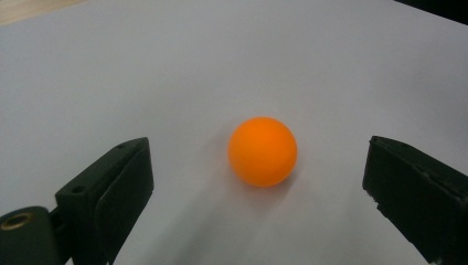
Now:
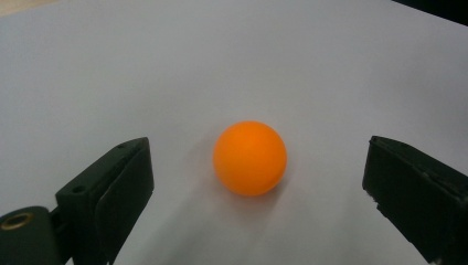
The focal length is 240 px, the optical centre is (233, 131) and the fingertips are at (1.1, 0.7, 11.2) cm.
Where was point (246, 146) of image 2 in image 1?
[259, 140]
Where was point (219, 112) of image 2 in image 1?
[230, 109]
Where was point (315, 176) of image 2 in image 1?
[322, 170]
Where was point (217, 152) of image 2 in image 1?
[232, 146]
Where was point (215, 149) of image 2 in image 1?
[230, 143]
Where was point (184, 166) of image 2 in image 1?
[197, 160]
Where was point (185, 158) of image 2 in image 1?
[198, 153]
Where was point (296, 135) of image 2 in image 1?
[305, 132]
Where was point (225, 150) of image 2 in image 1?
[240, 144]
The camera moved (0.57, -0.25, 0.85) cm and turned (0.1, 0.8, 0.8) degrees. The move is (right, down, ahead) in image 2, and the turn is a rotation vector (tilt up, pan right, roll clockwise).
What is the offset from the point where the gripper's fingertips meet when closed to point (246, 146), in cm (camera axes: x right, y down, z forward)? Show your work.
Same point in image 1: (259, 140)
Lens distortion: small
Without the rotation = (259, 140) rotated by (-0.1, -0.8, -0.8) degrees = (256, 140)
Disparity in x = 256 - 246 = 10 px
Pixels from centre = 256 - 233 = 23 px
Depth = (focal length * move right - pixels from centre * move ahead) / disparity = (240 * 0.57 - 23 * 0.85) / 10 = (136.8 - 19.55) / 10 = 117.25 / 10 = 11.7 cm
Right of the camera = (x - centre x) * depth / focal length = (246 - 233) * 11.7 / 240 = 0.6 cm
Down from the camera = (y - centre y) * depth / focal length = (146 - 131) * 11.7 / 240 = 0.7 cm
Offset = (right, down, depth) - fingertips = (0.6, 0.7, 11.7) - (1.1, 0.7, 11.2) = (-0.5, 0.0, 0.5) cm
Is that point where the fingertips would close? yes
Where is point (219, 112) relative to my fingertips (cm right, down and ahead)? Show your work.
Same point in image 1: (230, 109)
Lens distortion: small
Without the rotation = (230, 109) rotated by (-0.1, -0.8, -0.8) degrees = (226, 109)
Disparity in x = 226 - 219 = 7 px, too small to triangulate
Estimated depth ~ 17.3 cm
Right of the camera = (x - centre x) * depth / focal length = (219 - 233) * 17.3 / 240 = -1.0 cm
Down from the camera = (y - centre y) * depth / focal length = (112 - 131) * 17.3 / 240 = -1.4 cm
Offset = (right, down, depth) - fingertips = (-1.0, -1.4, 17.3) - (1.1, 0.7, 11.2) = (-2.1, -2.1, 6.1) cm
Is that point where the fingertips would close? no
